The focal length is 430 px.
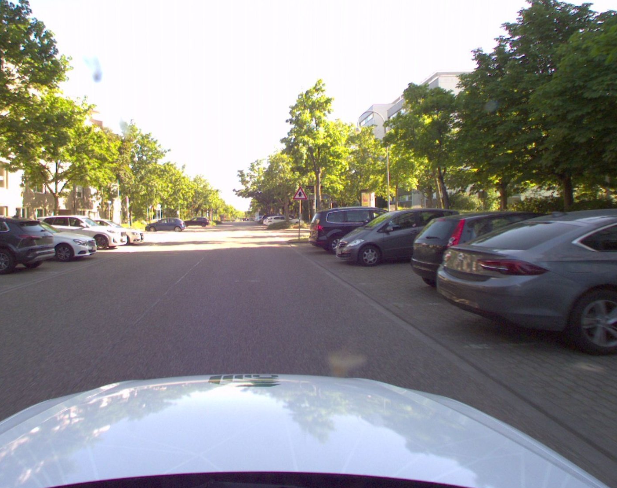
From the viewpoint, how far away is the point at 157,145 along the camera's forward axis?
41926 millimetres

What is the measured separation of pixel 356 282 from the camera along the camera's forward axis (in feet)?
32.6

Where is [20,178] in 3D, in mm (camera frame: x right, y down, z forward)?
(-19526, -4261, 25694)

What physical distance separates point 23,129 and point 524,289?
18.4 m

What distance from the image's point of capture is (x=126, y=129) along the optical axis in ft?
136

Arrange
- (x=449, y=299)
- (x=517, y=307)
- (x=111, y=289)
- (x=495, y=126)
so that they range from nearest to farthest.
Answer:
(x=517, y=307), (x=449, y=299), (x=111, y=289), (x=495, y=126)

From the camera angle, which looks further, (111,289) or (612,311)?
(111,289)

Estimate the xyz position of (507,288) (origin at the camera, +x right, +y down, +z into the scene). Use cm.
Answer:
(204, 45, 502)

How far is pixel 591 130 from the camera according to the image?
14.3 metres

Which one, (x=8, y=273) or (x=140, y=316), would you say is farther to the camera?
(x=8, y=273)

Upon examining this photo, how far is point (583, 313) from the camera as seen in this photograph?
16.2 ft

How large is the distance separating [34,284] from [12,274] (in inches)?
84.1

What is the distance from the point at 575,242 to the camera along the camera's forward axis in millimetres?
5159

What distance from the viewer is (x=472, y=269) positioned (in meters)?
5.47

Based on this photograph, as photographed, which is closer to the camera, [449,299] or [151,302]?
[449,299]

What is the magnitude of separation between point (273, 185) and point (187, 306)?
38.4m

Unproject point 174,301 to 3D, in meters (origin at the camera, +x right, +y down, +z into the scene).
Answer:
(-2.48, 1.02, 7.50)

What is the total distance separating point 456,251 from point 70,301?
6.44m

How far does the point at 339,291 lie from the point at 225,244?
14.8 m

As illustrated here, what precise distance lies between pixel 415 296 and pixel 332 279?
2673 millimetres

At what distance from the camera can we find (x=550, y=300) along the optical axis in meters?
4.98

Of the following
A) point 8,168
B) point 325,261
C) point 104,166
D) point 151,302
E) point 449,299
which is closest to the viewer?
point 449,299

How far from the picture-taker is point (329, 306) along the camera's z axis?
747 centimetres
